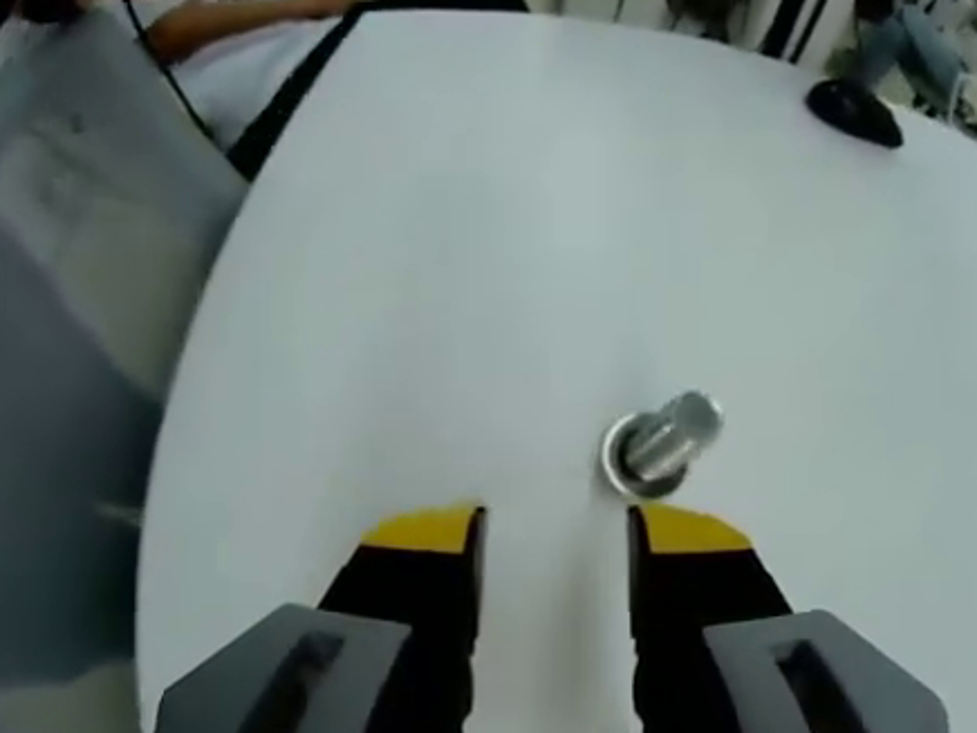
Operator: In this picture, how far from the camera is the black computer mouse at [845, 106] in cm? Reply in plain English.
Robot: Roughly 33.4 centimeters.
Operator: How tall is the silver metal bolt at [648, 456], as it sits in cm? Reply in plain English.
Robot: I'd say 6.5 centimeters.
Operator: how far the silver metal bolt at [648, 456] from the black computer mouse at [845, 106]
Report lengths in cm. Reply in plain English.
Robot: 37.1 centimeters
